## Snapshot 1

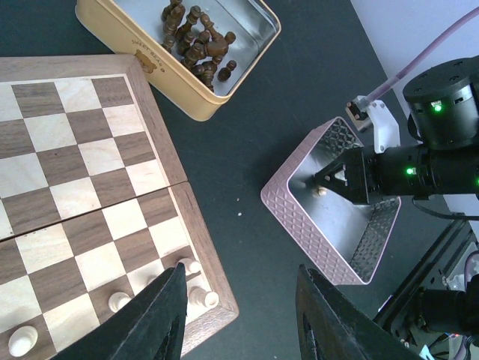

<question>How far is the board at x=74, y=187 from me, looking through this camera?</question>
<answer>approximately 9.4 inches</answer>
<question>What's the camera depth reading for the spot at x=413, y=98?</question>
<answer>approximately 9.8 inches</answer>
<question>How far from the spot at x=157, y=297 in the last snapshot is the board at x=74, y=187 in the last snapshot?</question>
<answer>approximately 8.1 inches</answer>
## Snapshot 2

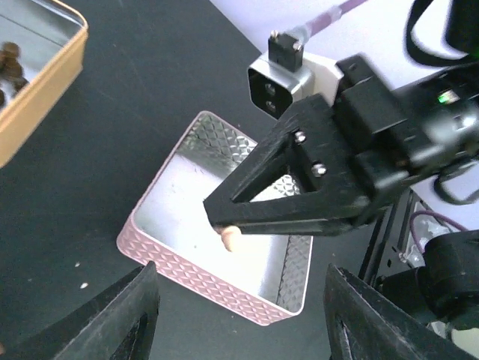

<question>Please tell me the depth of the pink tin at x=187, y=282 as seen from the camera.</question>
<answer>approximately 10.2 inches</answer>
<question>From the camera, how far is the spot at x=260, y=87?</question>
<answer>approximately 8.0 inches</answer>
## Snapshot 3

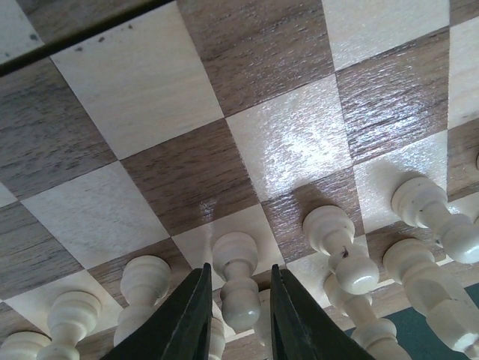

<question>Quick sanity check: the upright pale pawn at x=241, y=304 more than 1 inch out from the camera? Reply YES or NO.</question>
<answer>YES</answer>
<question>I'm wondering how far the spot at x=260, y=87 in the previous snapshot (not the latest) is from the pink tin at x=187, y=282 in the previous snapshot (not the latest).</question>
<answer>approximately 6.9 inches</answer>
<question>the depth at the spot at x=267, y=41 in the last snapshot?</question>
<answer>approximately 2.7 inches</answer>
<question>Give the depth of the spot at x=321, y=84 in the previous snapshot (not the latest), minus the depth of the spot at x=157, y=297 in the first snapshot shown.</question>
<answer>4.7 inches</answer>
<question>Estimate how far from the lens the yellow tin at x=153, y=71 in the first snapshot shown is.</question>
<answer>approximately 12.2 inches</answer>
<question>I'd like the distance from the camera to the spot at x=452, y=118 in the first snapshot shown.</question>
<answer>approximately 9.4 inches</answer>
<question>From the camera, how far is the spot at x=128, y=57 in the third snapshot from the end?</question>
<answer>approximately 11.6 inches</answer>
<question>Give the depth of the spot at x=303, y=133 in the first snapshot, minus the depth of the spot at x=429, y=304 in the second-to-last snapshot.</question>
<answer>5.0 inches</answer>
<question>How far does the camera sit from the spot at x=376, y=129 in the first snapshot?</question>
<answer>approximately 13.2 inches</answer>
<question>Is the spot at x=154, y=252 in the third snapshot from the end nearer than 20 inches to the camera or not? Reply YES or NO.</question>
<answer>YES</answer>
